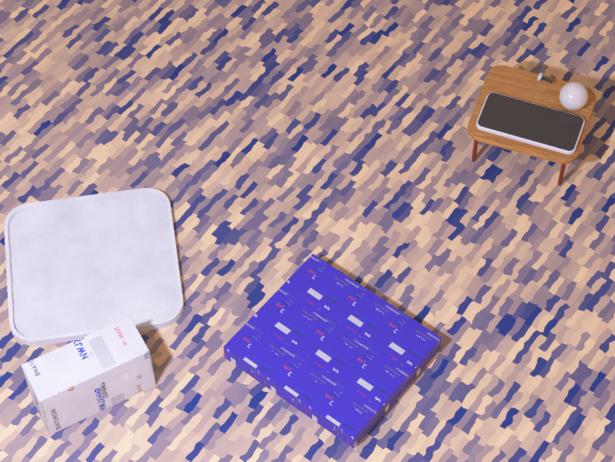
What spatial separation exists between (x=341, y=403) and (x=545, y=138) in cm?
52.6

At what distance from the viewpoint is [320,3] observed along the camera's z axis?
2568 millimetres

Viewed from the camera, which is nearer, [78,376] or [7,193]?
[78,376]

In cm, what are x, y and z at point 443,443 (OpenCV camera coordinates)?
(18.6, 29.1, 209.1)

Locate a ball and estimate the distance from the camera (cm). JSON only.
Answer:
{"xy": [573, 96], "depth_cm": 229.9}

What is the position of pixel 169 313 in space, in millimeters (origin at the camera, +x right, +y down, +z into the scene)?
(-200, 119, 2212)

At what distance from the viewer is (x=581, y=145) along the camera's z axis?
2.387 m

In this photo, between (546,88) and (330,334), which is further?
(546,88)

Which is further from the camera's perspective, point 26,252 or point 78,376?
point 26,252

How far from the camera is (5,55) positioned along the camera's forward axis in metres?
2.508

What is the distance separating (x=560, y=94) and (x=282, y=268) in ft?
1.640

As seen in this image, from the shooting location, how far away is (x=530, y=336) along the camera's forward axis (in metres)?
2.187

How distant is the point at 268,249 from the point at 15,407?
0.439 m

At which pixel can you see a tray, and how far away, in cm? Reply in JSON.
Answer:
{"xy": [91, 265], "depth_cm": 226.2}

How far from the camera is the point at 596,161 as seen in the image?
2.369 meters

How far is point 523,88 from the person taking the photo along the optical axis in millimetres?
2359

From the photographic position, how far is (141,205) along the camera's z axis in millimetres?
2324

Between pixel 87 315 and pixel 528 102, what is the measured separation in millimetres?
740

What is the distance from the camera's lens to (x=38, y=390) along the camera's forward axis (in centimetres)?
203.5
